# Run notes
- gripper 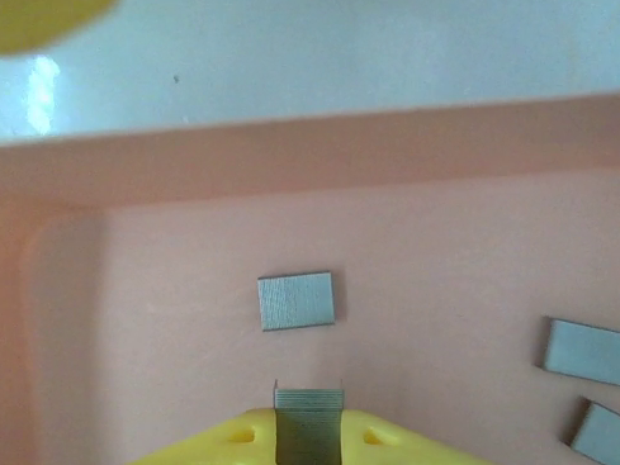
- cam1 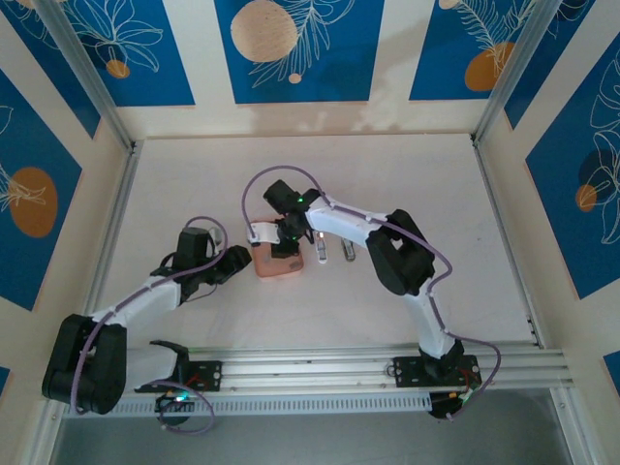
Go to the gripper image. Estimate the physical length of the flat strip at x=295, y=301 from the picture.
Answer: 1.7 cm
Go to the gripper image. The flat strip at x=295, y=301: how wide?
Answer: 1.2 cm
